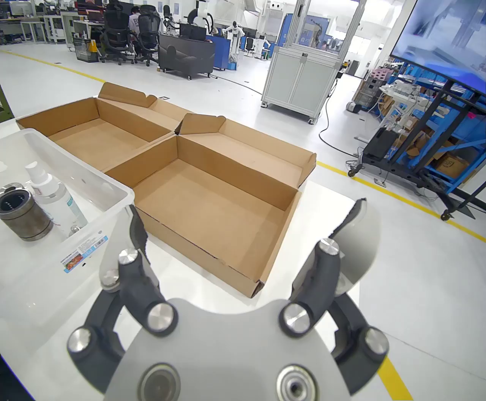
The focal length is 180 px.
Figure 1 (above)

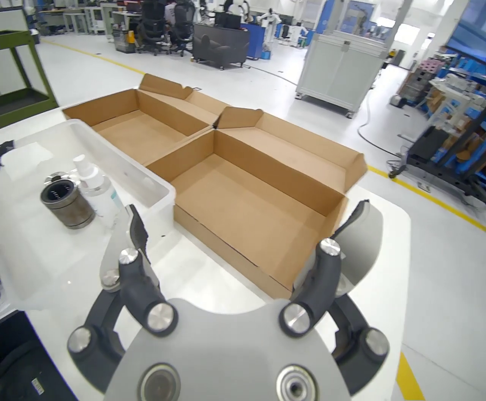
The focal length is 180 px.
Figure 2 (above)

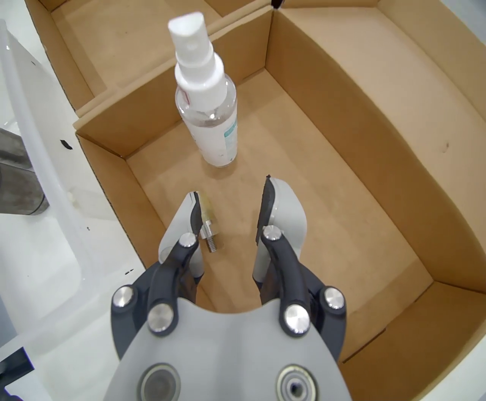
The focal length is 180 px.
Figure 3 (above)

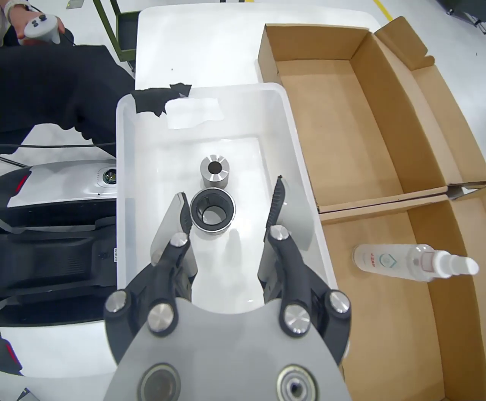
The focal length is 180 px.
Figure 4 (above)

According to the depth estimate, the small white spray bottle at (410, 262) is 7.0 inches from the camera.
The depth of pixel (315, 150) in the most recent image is 12.1 inches.
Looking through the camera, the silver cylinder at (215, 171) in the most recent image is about 9.2 inches away.
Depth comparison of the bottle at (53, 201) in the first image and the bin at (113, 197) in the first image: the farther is the bin.
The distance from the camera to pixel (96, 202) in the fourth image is 18.8 inches.
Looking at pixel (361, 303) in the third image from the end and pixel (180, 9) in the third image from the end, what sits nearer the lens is pixel (361, 303) in the third image from the end.
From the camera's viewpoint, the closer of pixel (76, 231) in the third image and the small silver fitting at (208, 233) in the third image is pixel (76, 231) in the third image.
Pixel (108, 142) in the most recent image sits 16.2 inches from the camera.
